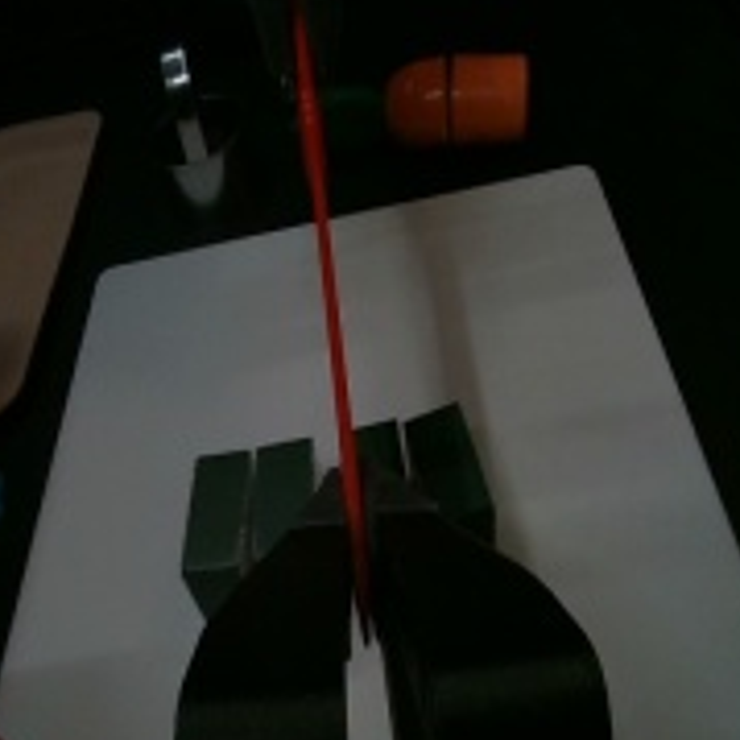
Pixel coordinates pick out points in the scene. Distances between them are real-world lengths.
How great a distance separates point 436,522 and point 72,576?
19.0 cm

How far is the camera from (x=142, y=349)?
0.307 m

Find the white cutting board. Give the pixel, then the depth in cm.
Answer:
(576,365), 26.2 cm

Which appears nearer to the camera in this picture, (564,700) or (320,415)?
(564,700)

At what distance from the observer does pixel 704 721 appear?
18.4 centimetres

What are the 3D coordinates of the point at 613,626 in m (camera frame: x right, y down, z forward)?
(0.077, 0.061, 0.203)

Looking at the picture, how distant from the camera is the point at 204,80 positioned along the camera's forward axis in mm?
451

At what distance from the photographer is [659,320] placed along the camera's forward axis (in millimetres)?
270

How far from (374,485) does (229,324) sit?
0.200m

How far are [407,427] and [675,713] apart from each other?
102mm

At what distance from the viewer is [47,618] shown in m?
0.233

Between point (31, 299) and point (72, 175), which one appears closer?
point (31, 299)

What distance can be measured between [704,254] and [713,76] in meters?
0.117

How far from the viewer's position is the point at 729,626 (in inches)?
7.77

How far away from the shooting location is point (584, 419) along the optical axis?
0.247 meters

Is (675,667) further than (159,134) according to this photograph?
No

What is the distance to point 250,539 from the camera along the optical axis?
0.657 feet

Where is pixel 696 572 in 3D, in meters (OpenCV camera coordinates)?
(0.106, 0.049, 0.208)
